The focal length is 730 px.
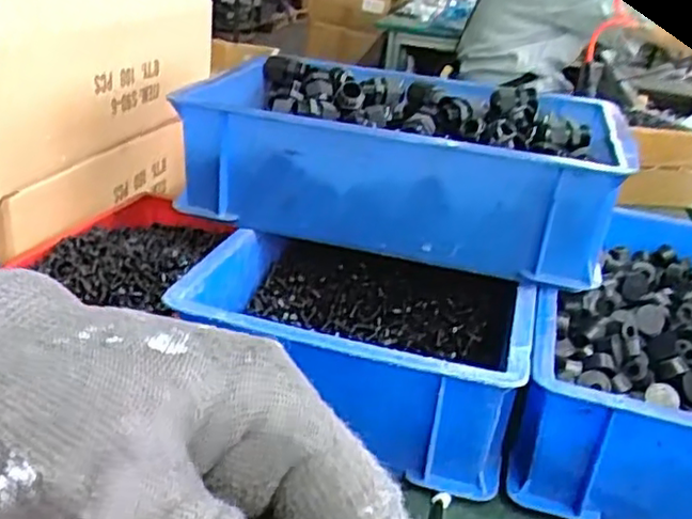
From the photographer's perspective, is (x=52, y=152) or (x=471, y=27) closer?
(x=52, y=152)

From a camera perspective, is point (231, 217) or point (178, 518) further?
point (231, 217)

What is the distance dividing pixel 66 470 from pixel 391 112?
1.602ft

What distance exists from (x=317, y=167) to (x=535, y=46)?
164.1 centimetres

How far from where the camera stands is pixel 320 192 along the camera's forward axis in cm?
46.5

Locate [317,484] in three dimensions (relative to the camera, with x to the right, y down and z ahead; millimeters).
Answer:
(-6, 46, 149)

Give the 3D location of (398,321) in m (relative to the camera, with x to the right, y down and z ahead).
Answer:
(0.037, 0.044, 0.511)

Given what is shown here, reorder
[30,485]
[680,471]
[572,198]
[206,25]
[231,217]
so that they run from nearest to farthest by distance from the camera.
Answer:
[30,485], [680,471], [572,198], [231,217], [206,25]

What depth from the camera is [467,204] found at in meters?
0.45

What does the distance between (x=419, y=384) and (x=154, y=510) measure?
0.835 feet

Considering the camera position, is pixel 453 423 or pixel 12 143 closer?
pixel 453 423

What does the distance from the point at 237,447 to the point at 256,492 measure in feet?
0.03

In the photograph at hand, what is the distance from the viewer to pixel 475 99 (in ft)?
1.93

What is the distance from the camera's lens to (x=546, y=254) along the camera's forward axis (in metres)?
0.45

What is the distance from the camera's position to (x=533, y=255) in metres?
0.45

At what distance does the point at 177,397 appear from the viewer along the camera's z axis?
0.482 feet

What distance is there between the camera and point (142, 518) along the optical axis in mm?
126

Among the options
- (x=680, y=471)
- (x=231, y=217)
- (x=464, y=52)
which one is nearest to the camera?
(x=680, y=471)

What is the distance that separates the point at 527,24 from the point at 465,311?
5.205 ft

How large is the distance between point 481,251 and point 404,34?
7.729ft

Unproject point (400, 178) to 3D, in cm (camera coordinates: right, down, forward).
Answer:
(3.4, -5.0, 44.7)

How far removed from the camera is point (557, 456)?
1.219 ft

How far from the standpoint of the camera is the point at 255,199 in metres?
0.48
